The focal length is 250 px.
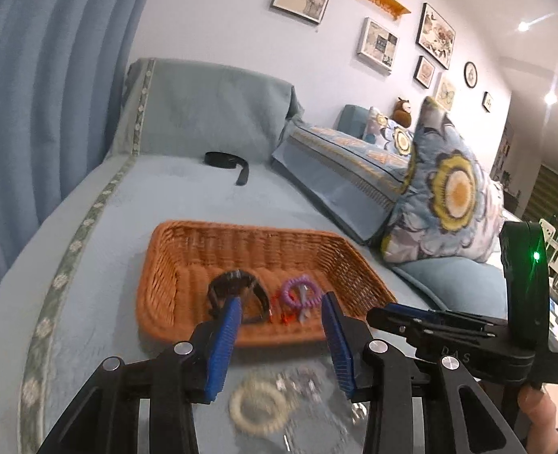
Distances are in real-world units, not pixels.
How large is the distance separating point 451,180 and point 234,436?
562mm

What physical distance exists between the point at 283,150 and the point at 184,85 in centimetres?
54.2

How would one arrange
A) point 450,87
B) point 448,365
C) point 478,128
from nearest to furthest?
point 448,365 → point 450,87 → point 478,128

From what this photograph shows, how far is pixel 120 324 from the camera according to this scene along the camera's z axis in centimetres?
21.9

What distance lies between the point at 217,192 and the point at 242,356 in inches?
19.36

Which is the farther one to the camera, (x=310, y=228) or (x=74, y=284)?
(x=310, y=228)

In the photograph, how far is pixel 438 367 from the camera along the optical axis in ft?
0.196

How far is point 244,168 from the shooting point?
0.959 metres

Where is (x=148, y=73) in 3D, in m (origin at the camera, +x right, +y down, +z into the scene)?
(-0.568, -0.676, 0.820)

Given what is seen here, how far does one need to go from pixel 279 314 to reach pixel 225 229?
139 mm

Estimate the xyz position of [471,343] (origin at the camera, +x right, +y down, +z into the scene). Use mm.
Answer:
(114, 67, 101)

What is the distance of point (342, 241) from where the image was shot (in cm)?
38.8

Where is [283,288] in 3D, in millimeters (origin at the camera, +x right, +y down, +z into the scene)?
(5, 75, 299)

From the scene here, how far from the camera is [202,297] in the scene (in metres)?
0.281

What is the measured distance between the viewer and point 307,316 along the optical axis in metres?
0.283

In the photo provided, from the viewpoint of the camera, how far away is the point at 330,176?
0.778 m

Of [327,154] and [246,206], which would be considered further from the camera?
[327,154]

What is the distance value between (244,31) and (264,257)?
4.012 feet

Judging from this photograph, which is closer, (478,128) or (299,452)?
(299,452)

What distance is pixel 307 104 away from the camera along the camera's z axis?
4.245 feet

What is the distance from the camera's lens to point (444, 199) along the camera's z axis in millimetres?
437

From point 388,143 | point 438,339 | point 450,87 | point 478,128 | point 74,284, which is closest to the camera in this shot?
point 438,339

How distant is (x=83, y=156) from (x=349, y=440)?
94.0 centimetres
